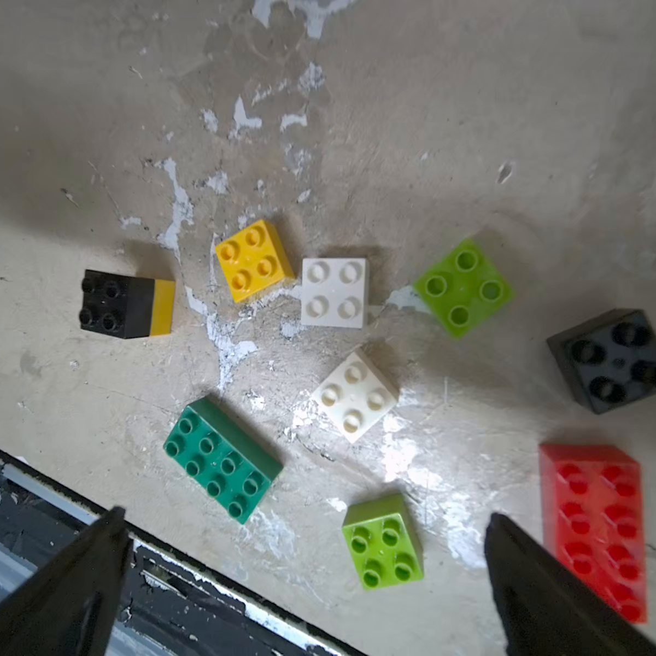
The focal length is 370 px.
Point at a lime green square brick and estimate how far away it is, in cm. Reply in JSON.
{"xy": [463, 290], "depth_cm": 16.7}
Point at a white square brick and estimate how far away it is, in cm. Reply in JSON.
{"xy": [332, 276], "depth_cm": 18.4}
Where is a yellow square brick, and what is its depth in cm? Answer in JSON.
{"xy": [252, 258], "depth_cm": 19.7}
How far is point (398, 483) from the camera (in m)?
0.20
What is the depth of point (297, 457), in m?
0.21
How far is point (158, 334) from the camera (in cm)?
22.5
